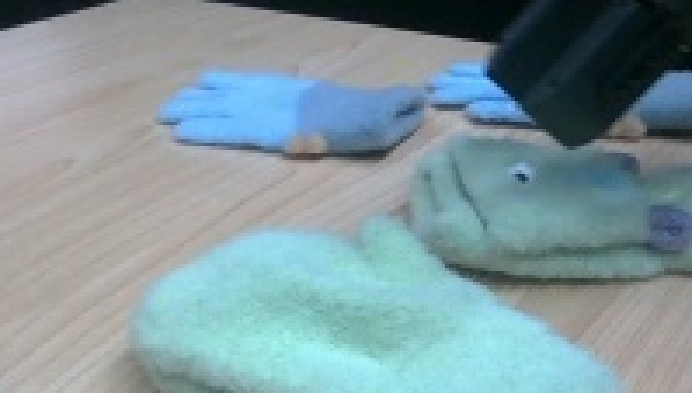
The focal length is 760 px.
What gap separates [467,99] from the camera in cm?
38.7

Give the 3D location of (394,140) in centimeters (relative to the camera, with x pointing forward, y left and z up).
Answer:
(33.9, -2.1, 2.4)

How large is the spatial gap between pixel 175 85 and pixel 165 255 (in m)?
0.194

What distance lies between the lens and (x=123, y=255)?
0.855 ft

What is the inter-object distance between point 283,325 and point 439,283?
0.158 ft

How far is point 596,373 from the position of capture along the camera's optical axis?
178 mm

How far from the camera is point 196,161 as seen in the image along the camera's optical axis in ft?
1.094

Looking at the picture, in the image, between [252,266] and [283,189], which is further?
[283,189]

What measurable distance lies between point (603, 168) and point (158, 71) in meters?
0.288

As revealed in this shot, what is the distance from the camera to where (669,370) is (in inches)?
8.17

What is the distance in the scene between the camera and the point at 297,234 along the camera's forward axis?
221mm

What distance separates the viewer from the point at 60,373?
0.663 ft

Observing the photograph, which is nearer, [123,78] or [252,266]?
[252,266]

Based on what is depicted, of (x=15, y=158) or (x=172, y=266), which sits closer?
(x=172, y=266)

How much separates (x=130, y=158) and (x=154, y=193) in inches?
1.62

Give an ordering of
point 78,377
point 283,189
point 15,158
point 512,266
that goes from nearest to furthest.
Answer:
1. point 78,377
2. point 512,266
3. point 283,189
4. point 15,158

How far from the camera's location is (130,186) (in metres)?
0.312

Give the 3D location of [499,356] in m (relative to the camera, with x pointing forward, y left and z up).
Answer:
(0.181, -0.036, -0.038)

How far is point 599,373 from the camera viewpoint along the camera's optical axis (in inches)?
7.01

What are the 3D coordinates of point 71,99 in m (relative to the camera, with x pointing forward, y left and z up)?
(0.414, 0.154, 0.054)

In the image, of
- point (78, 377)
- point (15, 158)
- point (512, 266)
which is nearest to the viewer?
point (78, 377)

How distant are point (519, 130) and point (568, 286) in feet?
0.436
